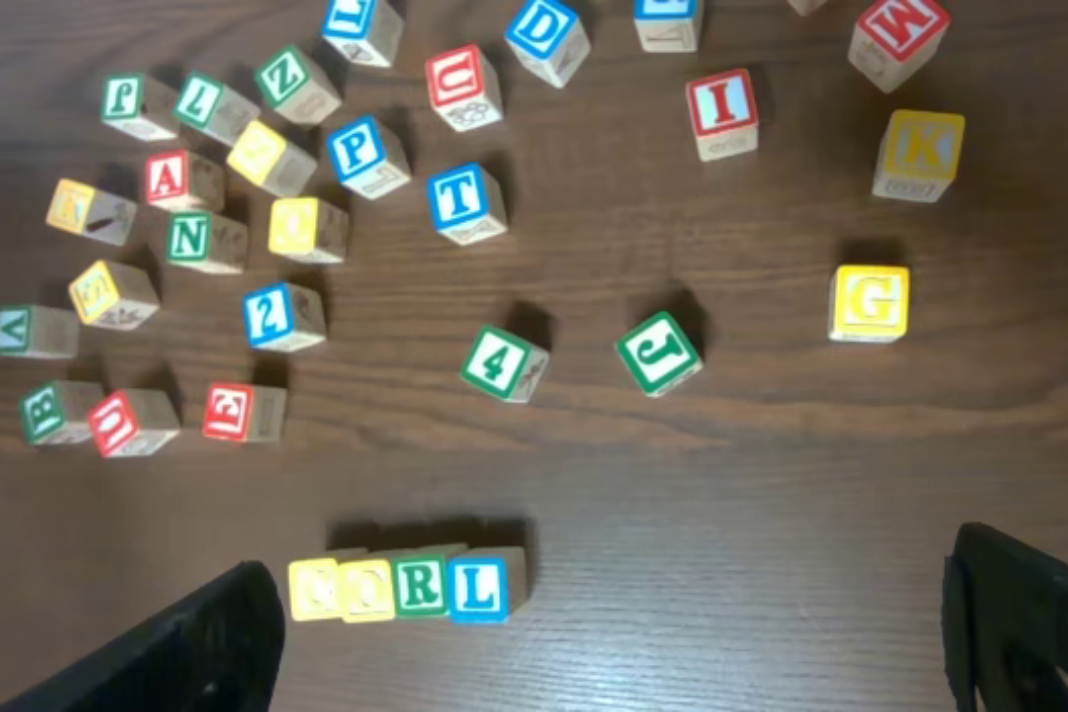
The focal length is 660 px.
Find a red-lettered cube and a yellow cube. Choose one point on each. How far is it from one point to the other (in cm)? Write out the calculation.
Red-lettered cube: pixel (243, 407), depth ≈ 36.1 cm
Yellow cube: pixel (868, 286), depth ≈ 28.9 cm
Offset in the image plane ≈ 32.0 cm
Depth offset = 36.1 − 28.9 = 7.2 cm
Total distance = √(offset in the image plane² + depth offset²) = √(32.0² + 7.2²) = 32.8 cm
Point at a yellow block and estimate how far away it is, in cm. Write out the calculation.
Position in the image: (365, 575)
Opposite edges: (363, 562), (369, 622)
Span in pixels = √((369 − 363)² + (622 − 562)²) = 60 px
Physical span ≈ 3.0 cm
Distance = focal length × physical span ÷ span in pixels = 660 × 3.0 ÷ 60 = 33.0 cm
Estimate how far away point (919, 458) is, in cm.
30.6
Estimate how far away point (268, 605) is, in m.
0.089
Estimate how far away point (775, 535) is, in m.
0.317
